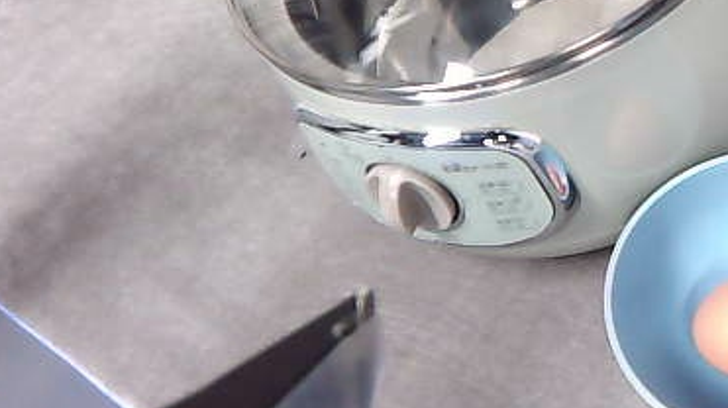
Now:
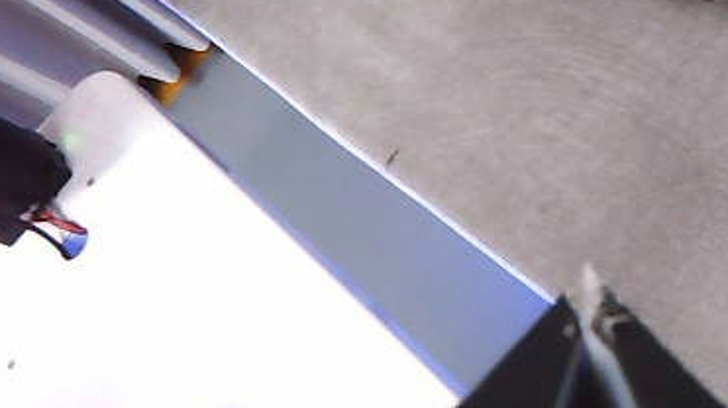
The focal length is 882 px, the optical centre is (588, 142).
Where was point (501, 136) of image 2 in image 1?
hidden
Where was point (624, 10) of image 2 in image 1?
[439, 268]
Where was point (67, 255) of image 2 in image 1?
out of view
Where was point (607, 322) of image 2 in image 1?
on the gripper
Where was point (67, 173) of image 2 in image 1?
out of view
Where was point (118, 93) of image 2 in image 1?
out of view
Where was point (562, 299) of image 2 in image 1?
on the gripper
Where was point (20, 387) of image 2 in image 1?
out of view
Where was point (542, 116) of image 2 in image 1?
hidden
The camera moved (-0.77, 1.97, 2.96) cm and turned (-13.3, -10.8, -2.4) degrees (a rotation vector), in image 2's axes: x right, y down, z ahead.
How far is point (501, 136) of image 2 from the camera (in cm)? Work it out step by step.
Same point in image 1: hidden, so can't triangulate
Estimated depth: about 40.8 cm
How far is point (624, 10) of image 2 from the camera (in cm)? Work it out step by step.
Same point in image 1: (439, 268)
Lens distortion: small
Corrected for the turn = (439, 268) rotated by (13.3, 10.8, 2.4) degrees = (607, 59)
Disparity in y = 59 - 10 = 49 px
Pixels from centre = 59 - 142 = -83 px
Depth = (focal length * move down - pixels from centre * move ahead) / disparity = (882 * 1.97 - (-83) * 2.96) / 49 = (1737.54 - (-245.68)) / 49 = 1983.22 / 49 = 40.5 cm
